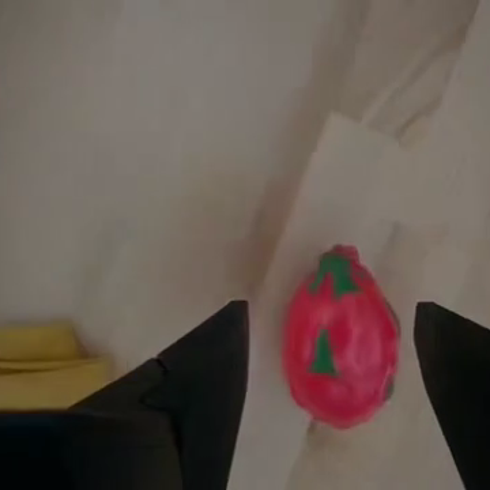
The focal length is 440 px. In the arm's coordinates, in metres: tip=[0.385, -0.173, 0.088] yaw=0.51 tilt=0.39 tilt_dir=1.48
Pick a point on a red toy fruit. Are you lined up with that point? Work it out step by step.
Red toy fruit: at (342, 325)
Spot straight below the gripper: (269, 285)
Gap right in the image ≈ 0.019 m
Gap up in the image ≈ -0.011 m
Image right, in the arm's axes = (cos(yaw), sin(yaw)) = (cos(0.51), sin(0.51)) = (0.873, 0.488)
Image up, in the arm's axes = (-sin(yaw), cos(yaw)) = (-0.488, 0.873)
Move = gap right × image right + gap up × image up = 0.019 × (0.873, 0.488) + (-0.011) × (-0.488, 0.873) = (0.022, 0.000) m
Target = tip + move = (0.385, -0.173) + (0.022, 0.000) = (0.407, -0.173) m
Distance to move = √(0.022² + 0.000²) = 0.022 m
Lined up (within 0.02 m)? 0.022 ≥ 0.02, so no
